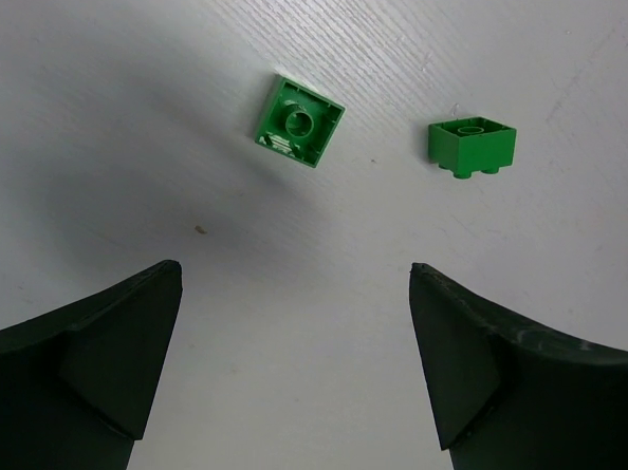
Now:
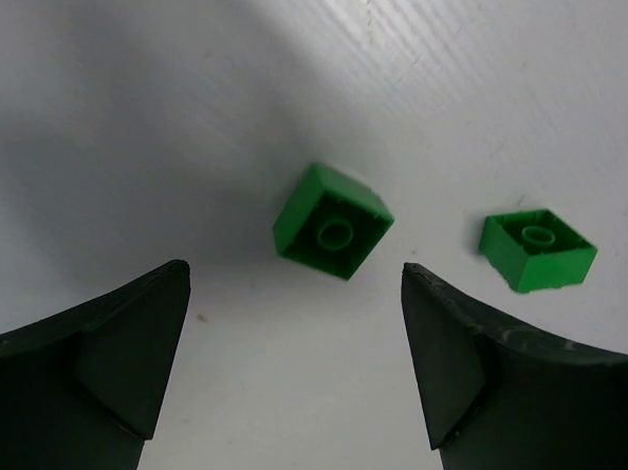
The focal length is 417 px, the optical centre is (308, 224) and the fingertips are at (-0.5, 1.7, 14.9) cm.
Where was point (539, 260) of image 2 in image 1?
[469, 139]
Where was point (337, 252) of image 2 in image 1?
[302, 141]
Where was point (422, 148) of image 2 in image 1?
[364, 62]
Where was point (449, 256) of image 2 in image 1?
[406, 165]
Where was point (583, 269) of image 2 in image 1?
[509, 150]
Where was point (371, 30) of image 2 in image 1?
out of view
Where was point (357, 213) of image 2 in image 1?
[314, 105]
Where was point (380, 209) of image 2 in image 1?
[332, 102]
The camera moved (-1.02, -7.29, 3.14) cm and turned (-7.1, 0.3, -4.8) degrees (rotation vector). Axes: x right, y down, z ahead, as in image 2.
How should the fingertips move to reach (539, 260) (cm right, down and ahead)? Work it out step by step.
Same point in image 1: (469, 139)
Lens distortion: small
Corrected for the turn = (469, 139) rotated by (7.1, -0.3, 4.8) degrees = (481, 98)
Shift in y = 98 - 260 = -162 px
Pixels from centre = 98 - 224 = -126 px
Depth = (focal length * move down - pixels from centre * move ahead) / shift = (417 * (-7.29) - (-126) * 3.14) / (-162) = (-3039.93 - (-395.64)) / (-162) = -2644.29 / (-162) = 16.3 cm
Right of the camera: about 9.2 cm
Down from the camera: about 1.4 cm
From the fingertips = (right, down, depth) - fingertips = (9.2, 1.4, 16.3) - (-0.5, 1.7, 14.9) = (9.7, -0.3, 1.4) cm
Between the fingers? no
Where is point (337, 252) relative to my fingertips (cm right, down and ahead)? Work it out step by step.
Same point in image 1: (302, 141)
Lens distortion: small
Corrected for the turn = (302, 141) rotated by (7.1, -0.3, 4.8) degrees = (309, 85)
Shift in y = 85 - 252 = -167 px
Pixels from centre = 85 - 224 = -139 px
Depth = (focal length * move down - pixels from centre * move ahead) / shift = (417 * (-7.29) - (-139) * 3.14) / (-167) = (-3039.93 - (-436.46)) / (-167) = -2603.47 / (-167) = 15.6 cm
Right of the camera = (x - centre x) * depth / focal length = (337 - 308) * 15.6 / 417 = 1.1 cm
Down from the camera = (y - centre y) * depth / focal length = (252 - 224) * 15.6 / 417 = 1.0 cm
From the fingertips = (right, down, depth) - fingertips = (1.1, 1.0, 15.6) - (-0.5, 1.7, 14.9) = (1.6, -0.7, 0.7) cm
Between the fingers? maybe
